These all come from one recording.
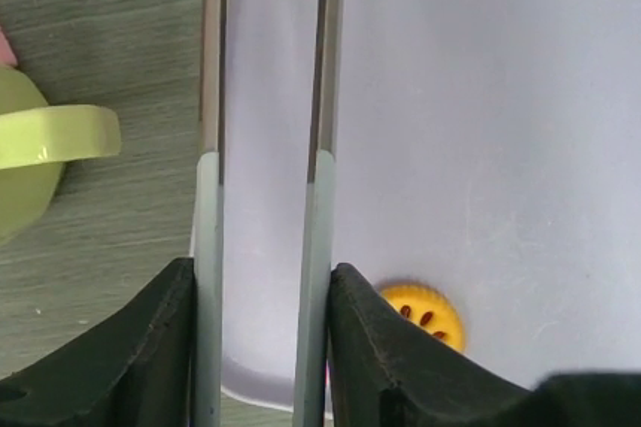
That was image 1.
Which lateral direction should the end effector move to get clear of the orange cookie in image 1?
Left
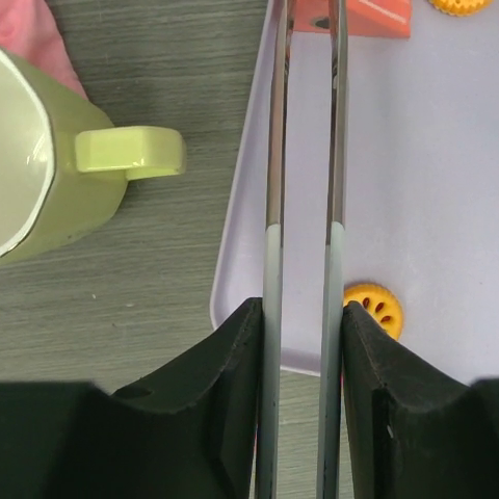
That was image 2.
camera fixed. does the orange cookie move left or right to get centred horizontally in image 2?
Left
